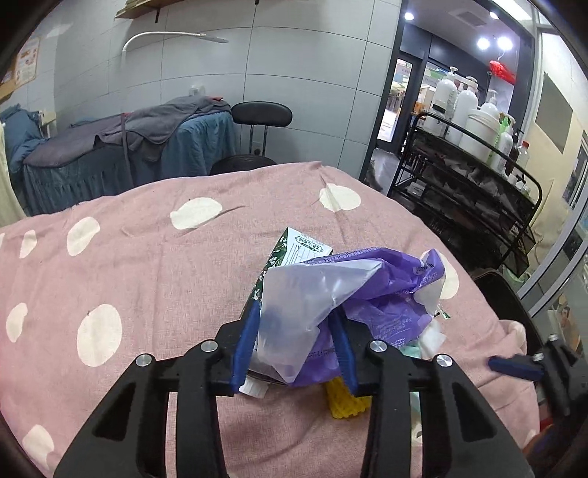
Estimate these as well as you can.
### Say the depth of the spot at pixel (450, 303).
8.4 in.

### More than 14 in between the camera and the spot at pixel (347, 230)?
No.

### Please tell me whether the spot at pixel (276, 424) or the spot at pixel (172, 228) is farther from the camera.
The spot at pixel (172, 228).

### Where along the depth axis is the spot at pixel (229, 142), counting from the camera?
39.8 in.

